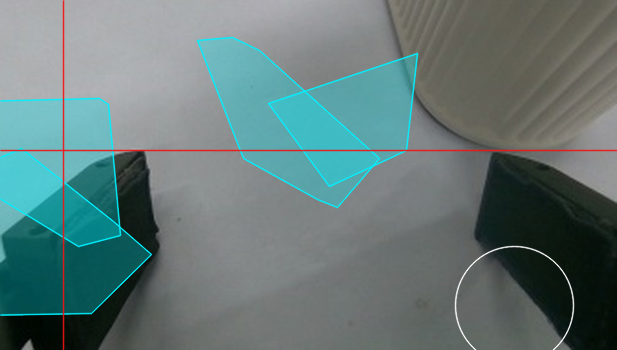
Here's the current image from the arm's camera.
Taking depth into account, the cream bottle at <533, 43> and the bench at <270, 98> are 6.8 cm apart.
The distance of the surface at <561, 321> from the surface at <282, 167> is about 7.1 cm.
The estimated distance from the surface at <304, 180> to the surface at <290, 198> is 0.7 cm.
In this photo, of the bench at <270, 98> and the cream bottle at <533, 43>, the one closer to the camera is the cream bottle.
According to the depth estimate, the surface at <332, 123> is 11.7 cm from the camera.
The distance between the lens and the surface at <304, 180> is 10.9 cm.
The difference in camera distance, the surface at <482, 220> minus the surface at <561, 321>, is 2.3 cm.
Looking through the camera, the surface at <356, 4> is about 13.7 cm away.
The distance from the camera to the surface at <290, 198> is 10.7 cm.
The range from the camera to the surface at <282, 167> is 11.0 cm.
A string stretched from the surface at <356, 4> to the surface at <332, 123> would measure 4.8 cm.
